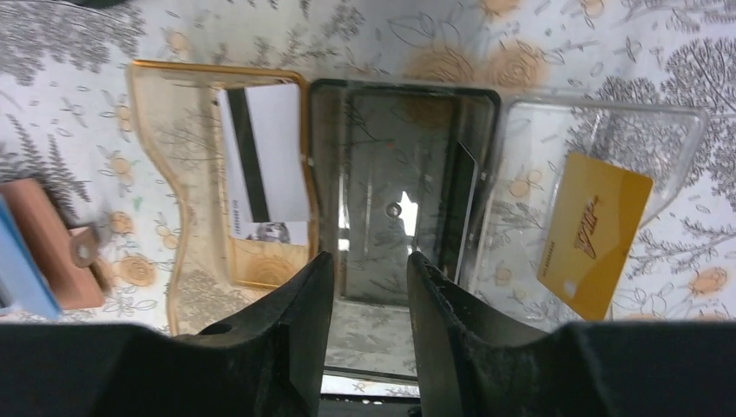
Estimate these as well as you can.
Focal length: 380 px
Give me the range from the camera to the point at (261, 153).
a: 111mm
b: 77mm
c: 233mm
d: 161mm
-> c
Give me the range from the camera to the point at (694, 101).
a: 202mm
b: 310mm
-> a
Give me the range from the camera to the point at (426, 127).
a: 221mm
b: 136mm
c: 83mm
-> a
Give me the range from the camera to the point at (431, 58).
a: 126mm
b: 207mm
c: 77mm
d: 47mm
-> b
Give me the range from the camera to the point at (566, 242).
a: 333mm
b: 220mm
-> b
